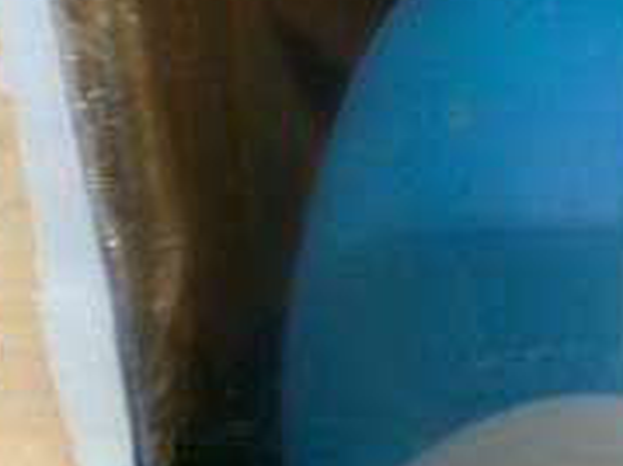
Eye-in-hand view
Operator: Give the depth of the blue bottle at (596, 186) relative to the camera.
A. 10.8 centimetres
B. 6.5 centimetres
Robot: B
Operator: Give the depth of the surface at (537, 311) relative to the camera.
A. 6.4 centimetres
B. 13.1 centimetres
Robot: A
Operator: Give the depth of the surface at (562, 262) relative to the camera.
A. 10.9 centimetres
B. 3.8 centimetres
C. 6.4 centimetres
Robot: C
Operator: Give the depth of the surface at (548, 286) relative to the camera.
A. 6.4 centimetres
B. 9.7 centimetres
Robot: A
